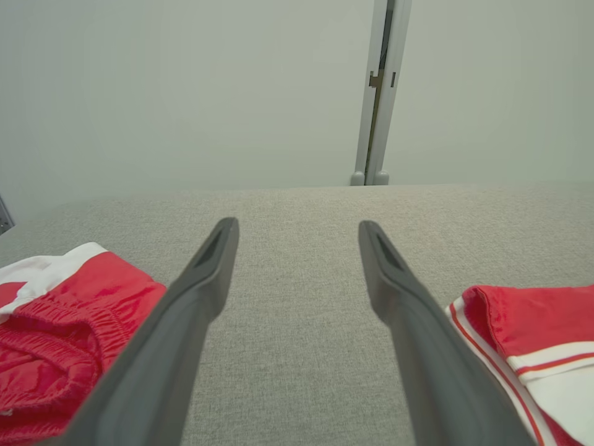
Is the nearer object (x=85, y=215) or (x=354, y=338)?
(x=354, y=338)

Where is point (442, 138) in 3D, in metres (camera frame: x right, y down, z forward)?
(0.404, -0.236, 0.840)

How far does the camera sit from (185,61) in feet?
2.18

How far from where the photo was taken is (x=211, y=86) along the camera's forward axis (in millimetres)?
699

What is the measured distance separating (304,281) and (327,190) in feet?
0.69

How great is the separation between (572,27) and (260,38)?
30.56 inches

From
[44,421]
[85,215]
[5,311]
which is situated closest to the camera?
[44,421]

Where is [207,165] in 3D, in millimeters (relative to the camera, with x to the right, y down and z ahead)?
(-238, -155, 797)

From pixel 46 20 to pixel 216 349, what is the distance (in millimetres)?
785

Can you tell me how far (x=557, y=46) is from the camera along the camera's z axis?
0.74 meters

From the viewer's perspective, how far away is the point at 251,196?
17.00 inches

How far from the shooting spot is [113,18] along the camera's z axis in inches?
23.61

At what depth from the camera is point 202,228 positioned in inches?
13.81

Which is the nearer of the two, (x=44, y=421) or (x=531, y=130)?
(x=44, y=421)

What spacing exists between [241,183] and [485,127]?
69.7 centimetres

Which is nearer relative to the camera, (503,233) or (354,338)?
(354,338)

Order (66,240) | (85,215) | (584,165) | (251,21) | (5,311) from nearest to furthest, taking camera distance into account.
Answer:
(5,311) → (66,240) → (85,215) → (251,21) → (584,165)

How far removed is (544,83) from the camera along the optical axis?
78.6 centimetres

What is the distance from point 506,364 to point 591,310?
0.278 ft

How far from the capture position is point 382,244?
9.7 cm

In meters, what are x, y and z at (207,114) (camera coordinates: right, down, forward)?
(-0.220, -0.269, 0.730)

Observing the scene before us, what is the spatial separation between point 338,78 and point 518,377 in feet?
2.31

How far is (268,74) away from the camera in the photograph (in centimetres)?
70.4
